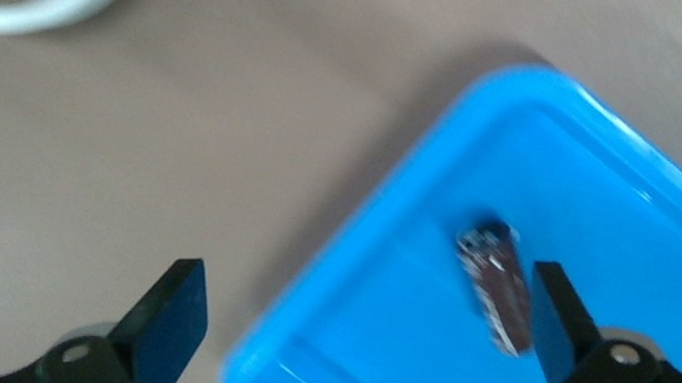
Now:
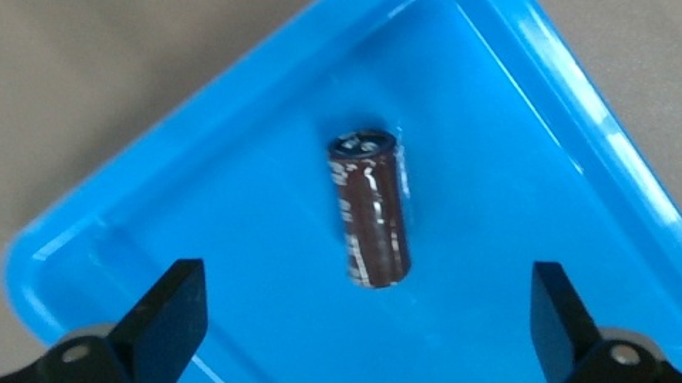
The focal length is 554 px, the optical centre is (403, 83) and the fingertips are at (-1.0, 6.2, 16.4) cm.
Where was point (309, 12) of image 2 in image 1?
[421, 145]
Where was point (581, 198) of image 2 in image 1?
[672, 237]
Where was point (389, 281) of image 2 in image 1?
[529, 346]
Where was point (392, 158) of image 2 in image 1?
[510, 245]
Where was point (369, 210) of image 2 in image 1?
[500, 289]
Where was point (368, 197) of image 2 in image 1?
[497, 279]
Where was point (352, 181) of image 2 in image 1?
[480, 269]
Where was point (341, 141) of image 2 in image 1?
[466, 238]
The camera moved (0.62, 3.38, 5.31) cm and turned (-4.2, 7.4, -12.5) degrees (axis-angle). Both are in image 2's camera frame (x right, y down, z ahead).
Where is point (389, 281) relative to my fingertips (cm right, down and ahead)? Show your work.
Same point in image 1: (529, 346)
Lens distortion: small, but there's too little parallax to triangulate reliably
Depth by eye ≈ 23.4 cm
Right of the camera = (x − centre x) × depth / focal length = (389 − 403) × 23.4 / 554 = -0.6 cm
Down from the camera = (y − centre y) × depth / focal length = (281 − 83) × 23.4 / 554 = 8.4 cm
From the fingertips = (right, down, depth) − fingertips = (-0.6, 8.4, 23.4) − (-1.0, 6.2, 16.4) = (0.4, 2.2, 7.0) cm
If I closed now, would that point be between the fingertips? no
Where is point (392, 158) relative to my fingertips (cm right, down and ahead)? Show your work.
Same point in image 1: (510, 245)
Lens distortion: small
Without the rotation = (510, 245) rotated by (4.2, -7.4, 12.5) degrees = (405, 211)
Parallax in y = 211 − 158 = 53 px
Pixels from centre = 211 − 83 = 128 px
Depth = (focal length × move down − pixels from centre × move ahead) / parallax = (554 × 3.38 − 128 × 5.31) / 53 = (1872.52 − 679.68) / 53 = 1192.84 / 53 = 22.5 cm
Right of the camera = (x − centre x) × depth / focal length = (392 − 403) × 22.5 / 554 = -0.4 cm
Down from the camera = (y − centre y) × depth / focal length = (158 − 83) × 22.5 / 554 = 3.0 cm
From the fingertips = (right, down, depth) − fingertips = (-0.4, 3.0, 22.5) − (-1.0, 6.2, 16.4) = (0.6, -3.2, 6.1) cm
If I closed now, would that point be between the fingertips? no
